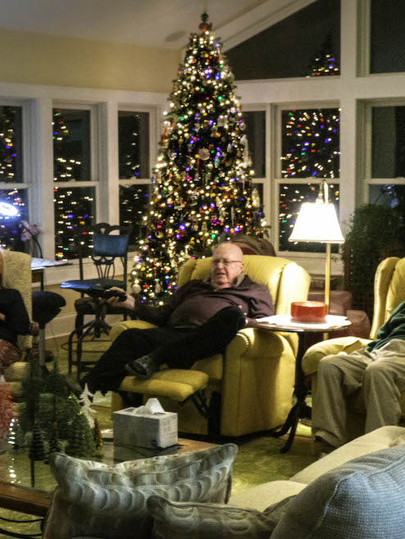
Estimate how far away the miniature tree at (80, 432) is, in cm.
427.4
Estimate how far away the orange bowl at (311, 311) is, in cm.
630.6
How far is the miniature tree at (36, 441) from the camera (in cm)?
421.1
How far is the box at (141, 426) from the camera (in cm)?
443.8
